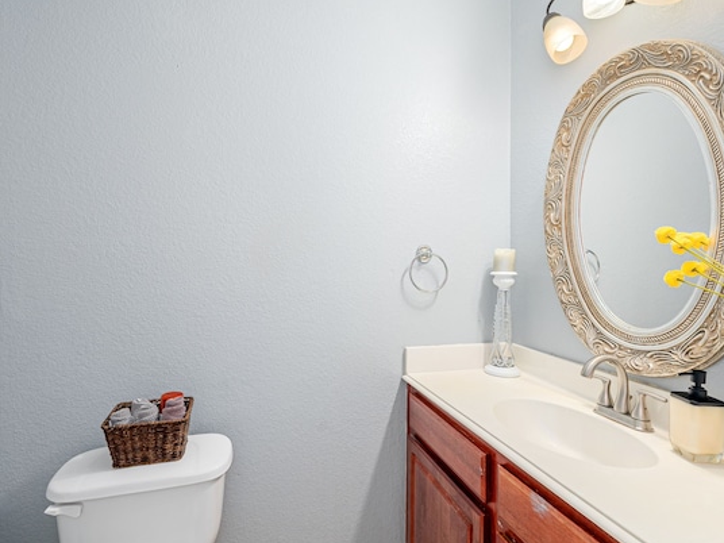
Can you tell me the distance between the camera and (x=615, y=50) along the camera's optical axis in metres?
1.25

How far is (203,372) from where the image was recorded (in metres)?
1.37

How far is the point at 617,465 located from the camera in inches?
42.1

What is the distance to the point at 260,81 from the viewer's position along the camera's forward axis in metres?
1.42

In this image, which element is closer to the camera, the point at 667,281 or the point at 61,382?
the point at 667,281

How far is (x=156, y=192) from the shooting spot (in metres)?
1.32

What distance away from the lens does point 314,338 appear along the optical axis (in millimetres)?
1481

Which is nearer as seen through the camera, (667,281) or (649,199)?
(667,281)

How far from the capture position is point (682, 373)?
977mm

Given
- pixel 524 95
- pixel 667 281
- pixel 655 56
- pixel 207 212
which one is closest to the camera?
pixel 667 281

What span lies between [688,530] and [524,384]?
795 mm

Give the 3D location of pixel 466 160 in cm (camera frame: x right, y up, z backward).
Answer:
(43, 46, -166)

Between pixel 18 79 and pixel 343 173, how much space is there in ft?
3.53

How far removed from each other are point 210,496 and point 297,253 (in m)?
0.82

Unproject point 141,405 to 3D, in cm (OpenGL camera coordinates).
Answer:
(-66, -40, -115)

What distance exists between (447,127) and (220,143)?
0.89 m

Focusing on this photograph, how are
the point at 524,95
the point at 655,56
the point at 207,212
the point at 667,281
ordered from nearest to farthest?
1. the point at 667,281
2. the point at 655,56
3. the point at 207,212
4. the point at 524,95

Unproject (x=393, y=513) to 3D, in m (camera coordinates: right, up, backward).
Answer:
(0.12, -0.96, -1.57)

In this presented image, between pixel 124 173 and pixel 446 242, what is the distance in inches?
47.4

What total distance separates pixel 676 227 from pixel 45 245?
72.6 inches

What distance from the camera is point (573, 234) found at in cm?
138

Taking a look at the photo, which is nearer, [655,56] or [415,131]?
[655,56]

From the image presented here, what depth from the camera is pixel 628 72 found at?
46.9 inches
